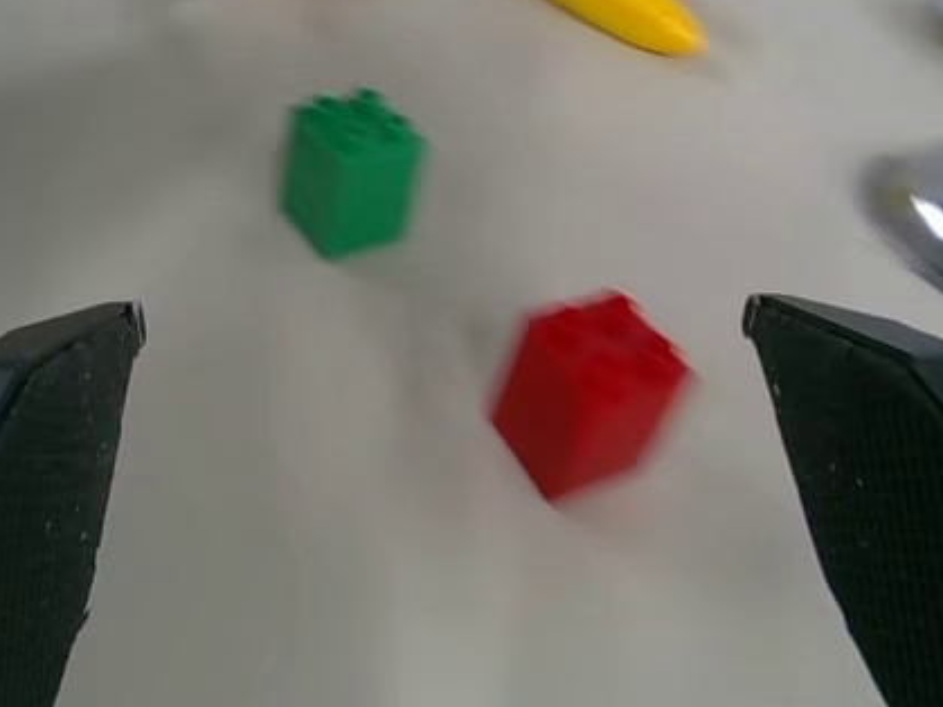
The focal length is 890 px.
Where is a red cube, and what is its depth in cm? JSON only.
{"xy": [593, 383], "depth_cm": 19.8}
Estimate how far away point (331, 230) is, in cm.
26.9
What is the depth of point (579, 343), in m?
0.208
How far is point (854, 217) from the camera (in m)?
0.356
